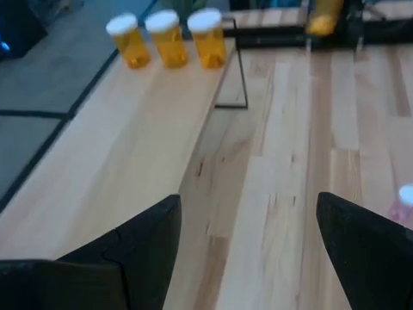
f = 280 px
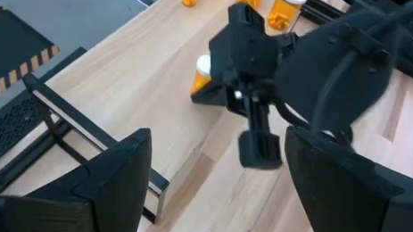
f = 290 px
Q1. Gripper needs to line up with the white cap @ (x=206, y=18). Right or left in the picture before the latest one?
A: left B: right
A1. A

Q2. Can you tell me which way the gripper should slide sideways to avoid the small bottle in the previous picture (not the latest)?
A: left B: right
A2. A

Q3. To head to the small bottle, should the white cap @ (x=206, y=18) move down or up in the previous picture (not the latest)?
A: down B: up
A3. A

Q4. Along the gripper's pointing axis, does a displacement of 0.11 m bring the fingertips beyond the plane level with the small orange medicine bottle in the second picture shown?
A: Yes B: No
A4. B

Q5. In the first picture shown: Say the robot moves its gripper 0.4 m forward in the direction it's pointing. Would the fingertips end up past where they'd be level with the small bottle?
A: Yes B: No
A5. A

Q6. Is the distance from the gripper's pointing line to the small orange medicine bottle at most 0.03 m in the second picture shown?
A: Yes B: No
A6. B

